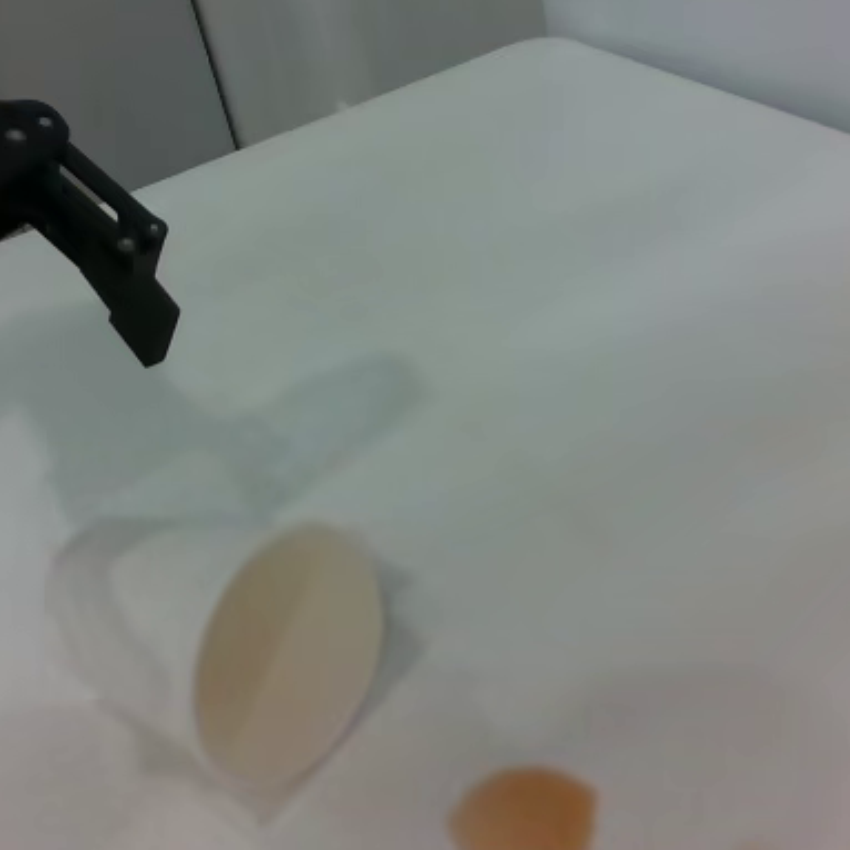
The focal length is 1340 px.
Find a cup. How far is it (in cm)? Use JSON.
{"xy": [231, 635], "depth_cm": 44.4}
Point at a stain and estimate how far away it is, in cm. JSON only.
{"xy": [522, 824], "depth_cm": 35.8}
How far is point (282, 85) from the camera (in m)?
1.570
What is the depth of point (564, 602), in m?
0.425
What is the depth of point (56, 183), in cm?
36.3
